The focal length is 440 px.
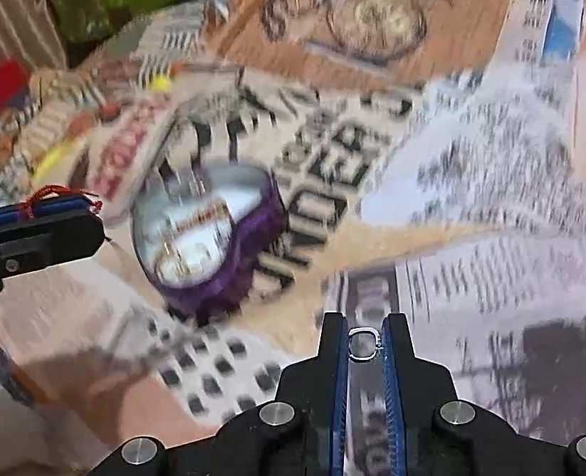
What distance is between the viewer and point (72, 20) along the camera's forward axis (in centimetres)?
144.3

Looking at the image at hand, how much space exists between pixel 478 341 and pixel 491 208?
8.2 cm

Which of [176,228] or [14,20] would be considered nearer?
[176,228]

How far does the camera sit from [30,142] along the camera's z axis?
2.545 ft

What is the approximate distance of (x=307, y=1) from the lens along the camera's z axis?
1.678 ft

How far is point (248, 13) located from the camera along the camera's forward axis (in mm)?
528

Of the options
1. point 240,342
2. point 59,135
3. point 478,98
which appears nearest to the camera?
point 240,342

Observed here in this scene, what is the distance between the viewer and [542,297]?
186mm

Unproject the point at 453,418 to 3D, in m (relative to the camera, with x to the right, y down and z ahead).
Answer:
(0.029, 0.035, 0.074)

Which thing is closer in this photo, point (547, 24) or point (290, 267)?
point (290, 267)

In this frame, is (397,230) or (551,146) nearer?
(397,230)

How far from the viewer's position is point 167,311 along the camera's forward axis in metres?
0.27

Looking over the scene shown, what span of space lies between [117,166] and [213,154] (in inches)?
3.56

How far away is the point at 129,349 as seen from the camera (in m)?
0.25

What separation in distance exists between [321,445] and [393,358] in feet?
0.11

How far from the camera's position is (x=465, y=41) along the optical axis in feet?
1.62

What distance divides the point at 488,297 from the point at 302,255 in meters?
0.12

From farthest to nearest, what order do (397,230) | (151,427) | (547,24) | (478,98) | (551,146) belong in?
1. (547,24)
2. (478,98)
3. (551,146)
4. (397,230)
5. (151,427)

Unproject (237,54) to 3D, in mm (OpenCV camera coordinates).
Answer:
(-77, -233, 529)

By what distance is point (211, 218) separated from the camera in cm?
27.6

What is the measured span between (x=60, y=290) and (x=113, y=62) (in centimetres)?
91.4

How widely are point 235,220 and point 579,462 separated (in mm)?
230

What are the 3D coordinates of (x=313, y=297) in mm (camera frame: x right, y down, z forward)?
(10, 29, 215)
